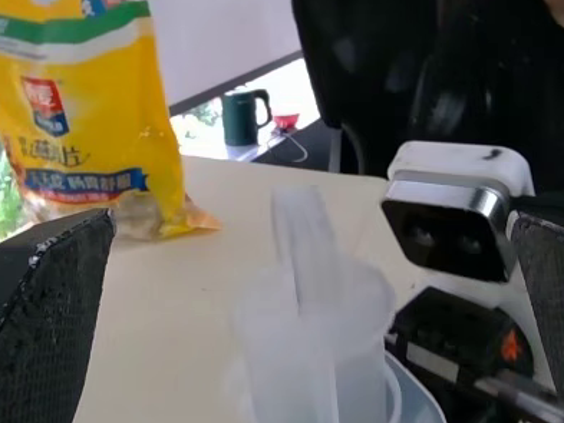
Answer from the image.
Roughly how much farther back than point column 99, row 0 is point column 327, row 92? Point column 327, row 92 sits 0.652 m further back.
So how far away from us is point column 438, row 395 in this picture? Roughly 0.204 m from the viewpoint.
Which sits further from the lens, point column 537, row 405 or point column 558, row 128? Probably point column 558, row 128.
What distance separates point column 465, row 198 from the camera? About 0.188 m from the camera.
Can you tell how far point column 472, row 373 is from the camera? Close to 0.193 m.
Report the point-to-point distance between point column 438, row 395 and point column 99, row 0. 0.457 m
